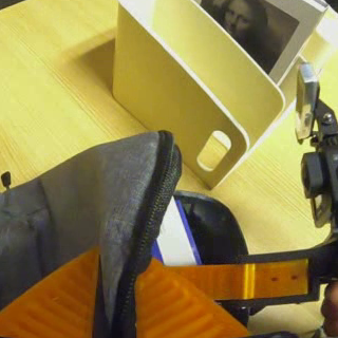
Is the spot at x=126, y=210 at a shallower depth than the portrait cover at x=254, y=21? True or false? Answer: true
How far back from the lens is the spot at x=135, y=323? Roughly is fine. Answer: 9 centimeters
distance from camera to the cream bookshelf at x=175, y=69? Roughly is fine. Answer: 33 centimeters
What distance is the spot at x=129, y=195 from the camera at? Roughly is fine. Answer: 14 centimeters
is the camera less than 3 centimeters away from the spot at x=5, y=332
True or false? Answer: false
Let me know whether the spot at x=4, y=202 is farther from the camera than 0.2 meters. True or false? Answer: true
